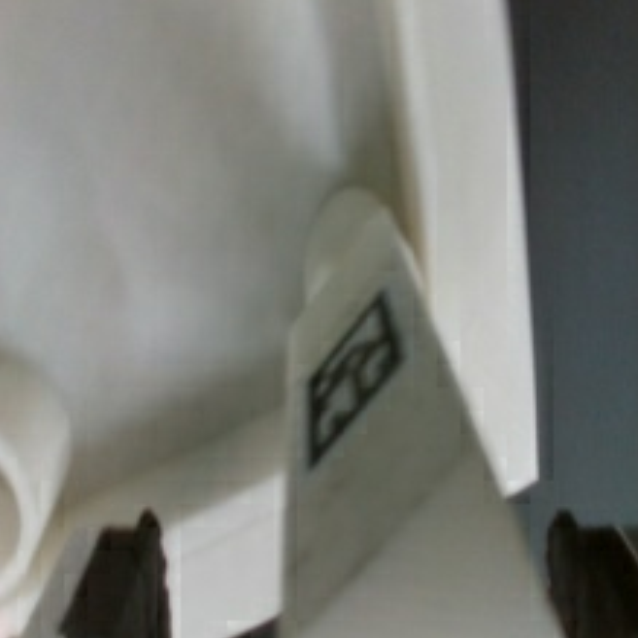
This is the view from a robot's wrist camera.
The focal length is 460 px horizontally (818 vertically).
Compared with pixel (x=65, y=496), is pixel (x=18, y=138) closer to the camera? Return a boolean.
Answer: true
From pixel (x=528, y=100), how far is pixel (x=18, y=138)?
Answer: I get 158mm.
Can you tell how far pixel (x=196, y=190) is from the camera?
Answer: It's about 143mm away.
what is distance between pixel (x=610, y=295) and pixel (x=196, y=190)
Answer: approx 147mm
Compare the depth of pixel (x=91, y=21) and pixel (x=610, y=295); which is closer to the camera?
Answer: That's pixel (x=91, y=21).
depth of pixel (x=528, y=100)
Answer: It's roughly 150mm from the lens.
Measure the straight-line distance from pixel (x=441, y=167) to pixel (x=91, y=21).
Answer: 101mm or so.
